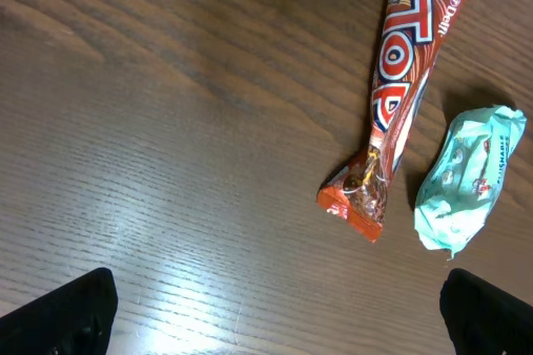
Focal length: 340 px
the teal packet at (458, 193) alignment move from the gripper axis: 5.1 in right; 2.0 in down
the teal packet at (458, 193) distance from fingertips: 7.8 in
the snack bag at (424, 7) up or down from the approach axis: up
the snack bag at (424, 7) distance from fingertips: 8.0 in
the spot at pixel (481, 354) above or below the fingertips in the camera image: below
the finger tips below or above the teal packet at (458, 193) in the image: below
